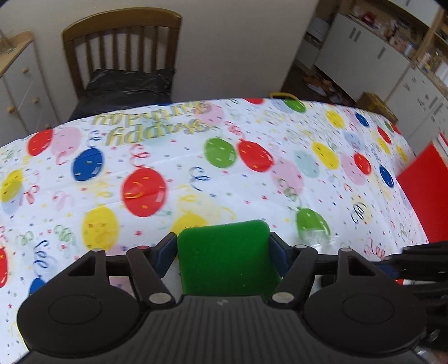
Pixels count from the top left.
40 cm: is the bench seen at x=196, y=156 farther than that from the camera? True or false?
False
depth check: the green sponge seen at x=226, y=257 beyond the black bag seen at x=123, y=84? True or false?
False
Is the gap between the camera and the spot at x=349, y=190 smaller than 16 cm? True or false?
False
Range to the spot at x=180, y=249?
Roughly 12.9 cm.
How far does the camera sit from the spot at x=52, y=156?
Roughly 18.2 cm from the viewpoint.
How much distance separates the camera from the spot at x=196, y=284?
I'd estimate 12.0 cm.
